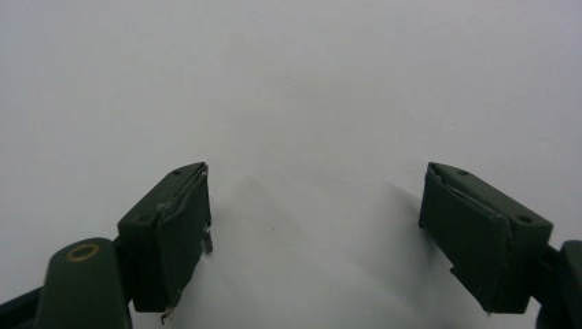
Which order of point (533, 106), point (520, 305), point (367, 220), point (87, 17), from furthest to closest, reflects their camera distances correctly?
point (87, 17) → point (533, 106) → point (367, 220) → point (520, 305)

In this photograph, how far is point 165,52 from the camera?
15.1 cm

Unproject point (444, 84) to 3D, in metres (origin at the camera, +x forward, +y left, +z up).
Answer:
(0.142, -0.073, 0.038)

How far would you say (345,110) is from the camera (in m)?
0.133

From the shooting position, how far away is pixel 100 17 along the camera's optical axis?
0.165 meters

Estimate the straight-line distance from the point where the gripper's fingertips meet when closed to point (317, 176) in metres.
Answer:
0.006

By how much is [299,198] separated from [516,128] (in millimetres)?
101

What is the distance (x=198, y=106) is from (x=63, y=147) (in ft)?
0.189

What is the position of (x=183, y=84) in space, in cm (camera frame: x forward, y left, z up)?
(14.0, 5.1, 3.8)

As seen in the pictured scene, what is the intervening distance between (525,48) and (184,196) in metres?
0.181

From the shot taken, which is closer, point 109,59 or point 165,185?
point 165,185

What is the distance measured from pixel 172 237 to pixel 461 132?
12.2cm

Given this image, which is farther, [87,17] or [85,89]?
[87,17]

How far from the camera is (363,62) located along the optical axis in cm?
14.7

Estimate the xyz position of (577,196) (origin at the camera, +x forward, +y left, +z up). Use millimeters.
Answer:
(115, -111, -13)

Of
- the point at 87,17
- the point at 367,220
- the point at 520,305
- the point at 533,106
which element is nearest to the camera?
the point at 520,305

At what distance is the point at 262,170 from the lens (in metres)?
0.118

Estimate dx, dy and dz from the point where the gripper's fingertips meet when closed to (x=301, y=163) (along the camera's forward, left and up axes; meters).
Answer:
(0.008, 0.004, 0.007)

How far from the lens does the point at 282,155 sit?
0.400 ft

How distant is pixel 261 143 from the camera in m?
0.124

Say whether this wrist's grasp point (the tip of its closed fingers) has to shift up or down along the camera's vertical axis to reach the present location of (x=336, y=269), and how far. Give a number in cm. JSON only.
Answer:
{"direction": "down", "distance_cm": 2.9}

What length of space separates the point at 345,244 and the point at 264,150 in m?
0.049

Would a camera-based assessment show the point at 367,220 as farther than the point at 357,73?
No

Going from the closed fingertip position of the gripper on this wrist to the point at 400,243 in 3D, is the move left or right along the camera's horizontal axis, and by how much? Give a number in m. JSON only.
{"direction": "right", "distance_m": 0.030}

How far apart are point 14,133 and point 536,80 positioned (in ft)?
0.784

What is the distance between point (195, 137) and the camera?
0.413 ft

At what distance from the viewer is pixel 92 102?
0.444 ft
